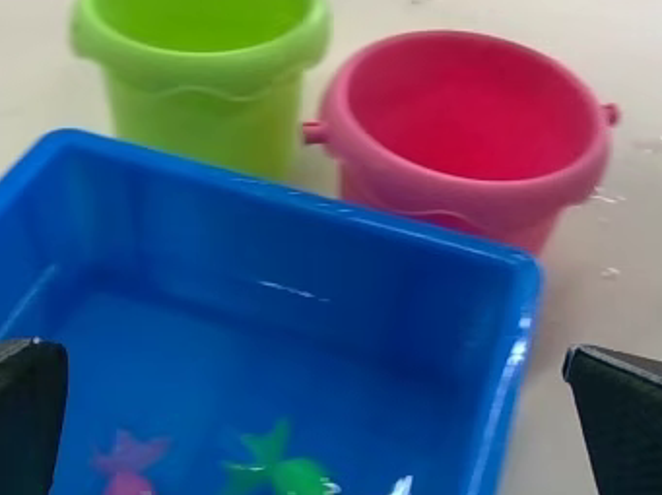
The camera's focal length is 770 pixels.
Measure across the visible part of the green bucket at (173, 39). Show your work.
True size ≈ 9.5 cm
Endpoints: (75, 12), (301, 75)
Size in pixels = √((301 - 75)² + (75 - 12)²) = 235 px
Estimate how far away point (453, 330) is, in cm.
28.3
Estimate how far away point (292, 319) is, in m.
0.30
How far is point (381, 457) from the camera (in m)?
0.27
